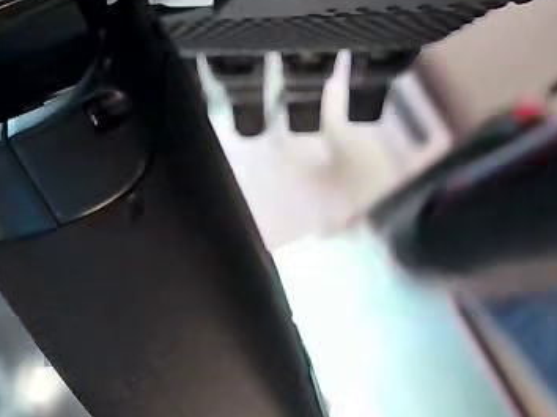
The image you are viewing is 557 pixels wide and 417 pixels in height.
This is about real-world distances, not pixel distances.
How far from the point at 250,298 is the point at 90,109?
0.036m

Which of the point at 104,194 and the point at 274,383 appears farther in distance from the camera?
the point at 274,383

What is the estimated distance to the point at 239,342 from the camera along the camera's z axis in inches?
2.85

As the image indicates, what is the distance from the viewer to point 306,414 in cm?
8.4

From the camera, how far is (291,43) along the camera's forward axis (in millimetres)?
79

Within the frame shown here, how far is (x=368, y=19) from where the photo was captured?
0.070 m

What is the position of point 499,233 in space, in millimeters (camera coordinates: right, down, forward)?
(68, 8, 154)

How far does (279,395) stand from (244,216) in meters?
0.031

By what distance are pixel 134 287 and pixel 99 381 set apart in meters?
0.018

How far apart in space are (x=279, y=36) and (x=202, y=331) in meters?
0.047

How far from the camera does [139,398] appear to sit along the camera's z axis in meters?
0.072

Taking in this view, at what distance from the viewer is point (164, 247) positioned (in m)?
0.062

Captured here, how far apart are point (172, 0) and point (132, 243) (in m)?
0.032

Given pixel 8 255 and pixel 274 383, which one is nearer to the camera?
pixel 8 255

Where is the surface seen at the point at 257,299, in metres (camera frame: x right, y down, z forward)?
(-0.003, 0.014, 0.073)

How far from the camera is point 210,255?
66 millimetres

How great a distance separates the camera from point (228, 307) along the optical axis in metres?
0.070

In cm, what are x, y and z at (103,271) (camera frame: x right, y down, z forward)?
(-2.3, 0.8, 6.0)

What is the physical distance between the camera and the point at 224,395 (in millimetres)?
76
